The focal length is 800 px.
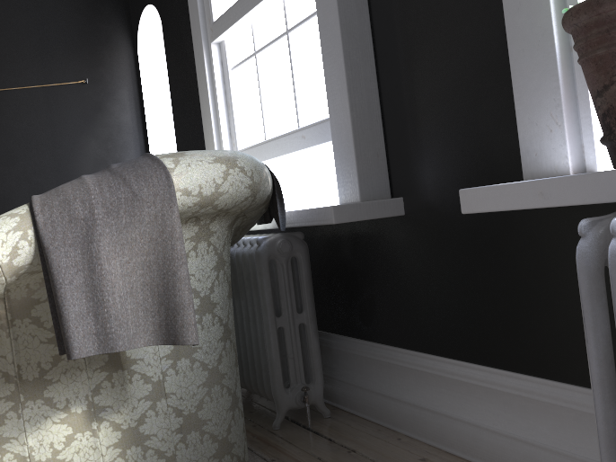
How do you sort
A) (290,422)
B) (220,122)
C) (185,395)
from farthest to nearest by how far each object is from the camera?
1. (220,122)
2. (290,422)
3. (185,395)

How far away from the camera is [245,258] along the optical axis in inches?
139

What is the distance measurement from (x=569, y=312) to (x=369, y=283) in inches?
45.8

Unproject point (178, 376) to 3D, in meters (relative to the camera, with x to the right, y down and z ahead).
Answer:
(-0.41, 0.46, 2.50)

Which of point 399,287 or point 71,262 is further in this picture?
point 399,287

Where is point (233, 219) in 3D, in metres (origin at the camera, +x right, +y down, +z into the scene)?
(-0.26, -0.04, 2.77)

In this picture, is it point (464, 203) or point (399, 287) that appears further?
point (399, 287)

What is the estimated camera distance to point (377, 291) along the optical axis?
3.24 meters

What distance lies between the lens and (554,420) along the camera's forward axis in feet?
7.61

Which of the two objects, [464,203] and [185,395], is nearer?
[464,203]

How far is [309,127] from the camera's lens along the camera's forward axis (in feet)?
11.6

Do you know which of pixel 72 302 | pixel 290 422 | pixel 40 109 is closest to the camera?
pixel 72 302

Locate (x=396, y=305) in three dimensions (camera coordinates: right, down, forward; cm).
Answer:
(34, 29, 312)

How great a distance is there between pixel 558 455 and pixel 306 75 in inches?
77.0

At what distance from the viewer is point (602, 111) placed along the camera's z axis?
165 cm

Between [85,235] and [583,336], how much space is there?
139 cm

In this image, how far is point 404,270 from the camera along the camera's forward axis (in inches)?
119

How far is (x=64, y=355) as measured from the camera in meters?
2.33

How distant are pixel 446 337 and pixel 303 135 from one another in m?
1.22

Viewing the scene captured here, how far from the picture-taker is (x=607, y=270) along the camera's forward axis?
6.86 ft

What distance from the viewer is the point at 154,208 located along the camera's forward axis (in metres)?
2.25

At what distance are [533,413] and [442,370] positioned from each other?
0.48m

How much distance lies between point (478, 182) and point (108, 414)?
1.35 meters
